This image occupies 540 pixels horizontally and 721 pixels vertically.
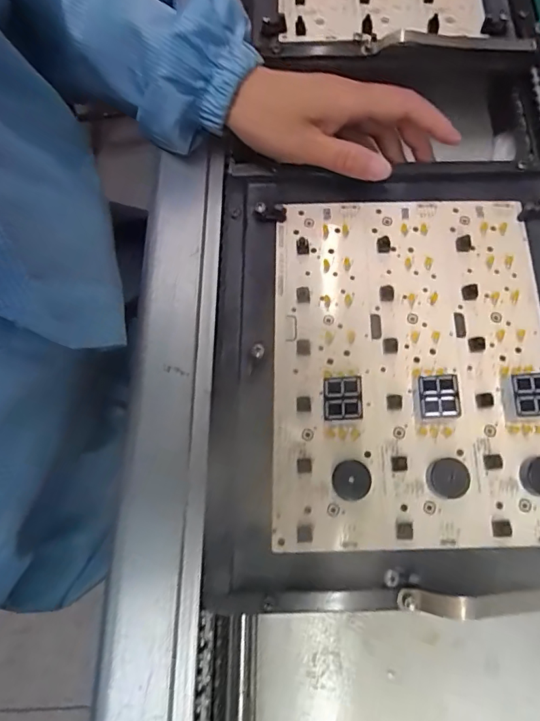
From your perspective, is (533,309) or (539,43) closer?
(533,309)

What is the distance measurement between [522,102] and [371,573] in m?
0.39

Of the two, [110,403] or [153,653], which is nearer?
[153,653]

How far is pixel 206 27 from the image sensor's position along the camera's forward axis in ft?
0.82

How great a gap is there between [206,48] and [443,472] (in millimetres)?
272

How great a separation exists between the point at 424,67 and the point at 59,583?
0.51 m

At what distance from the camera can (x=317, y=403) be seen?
0.28m

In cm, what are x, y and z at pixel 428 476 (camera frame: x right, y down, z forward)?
(9.1, 6.3, 26.0)

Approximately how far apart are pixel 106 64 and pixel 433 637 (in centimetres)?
44.2

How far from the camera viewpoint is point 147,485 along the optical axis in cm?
27.7

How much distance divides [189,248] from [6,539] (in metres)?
0.18

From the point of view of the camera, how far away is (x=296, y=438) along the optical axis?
274 millimetres

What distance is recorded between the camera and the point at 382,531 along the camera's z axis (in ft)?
0.84

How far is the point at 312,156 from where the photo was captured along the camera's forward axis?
11.17 inches

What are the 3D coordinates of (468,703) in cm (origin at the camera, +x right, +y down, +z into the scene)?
(13.7, 23.0, 32.3)

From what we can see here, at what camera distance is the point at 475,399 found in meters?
0.27

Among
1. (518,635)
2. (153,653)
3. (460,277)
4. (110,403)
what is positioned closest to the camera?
(153,653)

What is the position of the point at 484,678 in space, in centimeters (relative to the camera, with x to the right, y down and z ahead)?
(15.1, 21.6, 32.5)

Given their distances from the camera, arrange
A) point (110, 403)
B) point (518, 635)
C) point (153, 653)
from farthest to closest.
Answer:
1. point (110, 403)
2. point (518, 635)
3. point (153, 653)

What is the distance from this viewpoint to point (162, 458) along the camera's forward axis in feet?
0.92

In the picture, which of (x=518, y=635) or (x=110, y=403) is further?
(x=110, y=403)

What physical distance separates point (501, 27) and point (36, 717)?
4.027 ft

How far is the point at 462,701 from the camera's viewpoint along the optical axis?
0.32m
